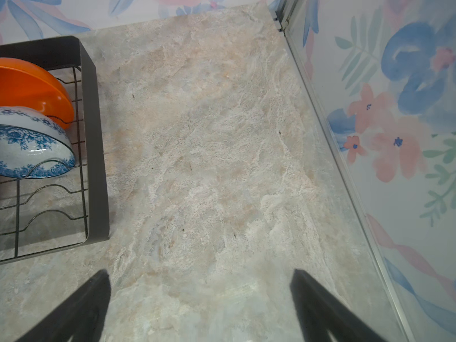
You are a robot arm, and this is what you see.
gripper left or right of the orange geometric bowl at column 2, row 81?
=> Right.
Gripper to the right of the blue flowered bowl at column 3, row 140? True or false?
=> True.
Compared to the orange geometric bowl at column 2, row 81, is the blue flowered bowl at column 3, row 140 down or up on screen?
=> Down.
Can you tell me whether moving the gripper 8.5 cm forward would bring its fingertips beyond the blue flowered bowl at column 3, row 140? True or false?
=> False.
